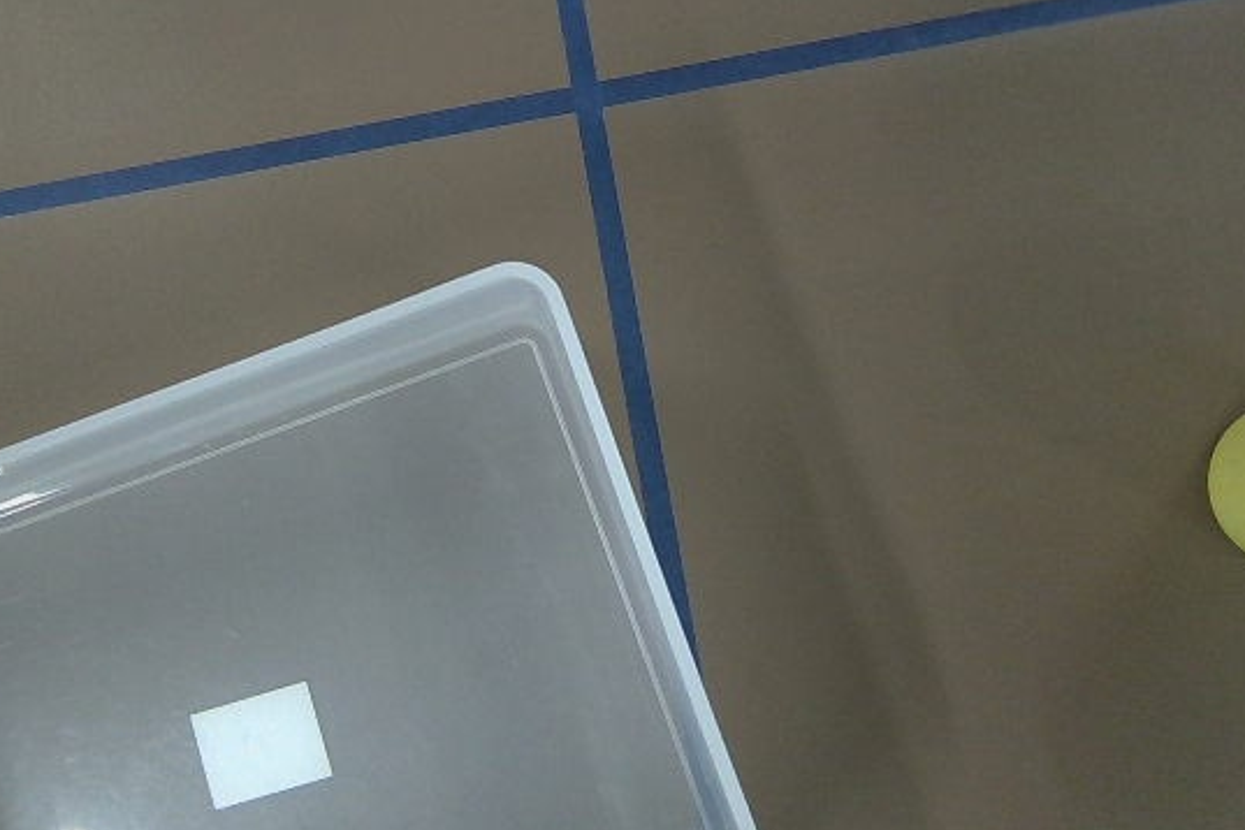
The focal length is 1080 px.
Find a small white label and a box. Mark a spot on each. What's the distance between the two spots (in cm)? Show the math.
Small white label: pixel (267, 747), depth ≈ 38.3 cm
Box: pixel (555, 434), depth ≈ 38.8 cm
Difference across the image ≈ 15.1 cm
Depth difference = 38.8 − 38.3 = 0.5 cm
Straight-line distance = √(difference across the image² + depth difference²) = √(15.1² + 0.5²) = 15.1 cm
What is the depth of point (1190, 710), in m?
0.376
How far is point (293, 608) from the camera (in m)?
0.387
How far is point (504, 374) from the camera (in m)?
0.390
